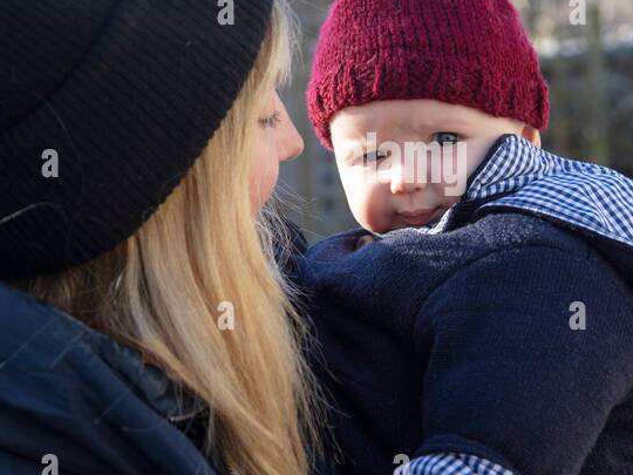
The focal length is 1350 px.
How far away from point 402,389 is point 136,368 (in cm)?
50

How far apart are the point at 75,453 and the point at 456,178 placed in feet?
3.29

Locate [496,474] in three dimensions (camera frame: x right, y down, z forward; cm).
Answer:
(23, 30, 168)

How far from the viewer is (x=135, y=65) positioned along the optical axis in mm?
1538

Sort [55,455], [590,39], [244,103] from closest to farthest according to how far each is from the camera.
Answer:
[55,455]
[244,103]
[590,39]

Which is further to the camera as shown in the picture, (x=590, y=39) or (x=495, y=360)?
(x=590, y=39)

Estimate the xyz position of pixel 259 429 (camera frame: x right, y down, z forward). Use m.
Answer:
(-0.07, 0.23, 1.65)

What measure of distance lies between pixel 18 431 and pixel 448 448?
1.85 ft

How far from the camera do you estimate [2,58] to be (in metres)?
1.48

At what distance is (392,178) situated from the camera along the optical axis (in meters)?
2.27

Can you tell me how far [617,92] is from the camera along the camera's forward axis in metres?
16.1

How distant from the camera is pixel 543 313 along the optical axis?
5.91 feet

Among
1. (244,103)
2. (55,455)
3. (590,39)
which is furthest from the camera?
(590,39)

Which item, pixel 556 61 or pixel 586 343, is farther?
pixel 556 61

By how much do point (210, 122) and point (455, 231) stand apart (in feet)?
1.71

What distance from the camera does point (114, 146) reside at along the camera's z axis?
155 cm

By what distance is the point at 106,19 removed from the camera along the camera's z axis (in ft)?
5.02

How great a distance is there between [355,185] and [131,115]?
846 mm

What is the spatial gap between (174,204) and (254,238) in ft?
0.40

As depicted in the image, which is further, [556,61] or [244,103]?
[556,61]

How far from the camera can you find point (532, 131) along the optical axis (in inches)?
96.6

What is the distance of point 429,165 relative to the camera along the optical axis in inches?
89.4

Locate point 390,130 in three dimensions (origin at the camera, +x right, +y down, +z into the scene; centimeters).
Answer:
(13, -18, 231)
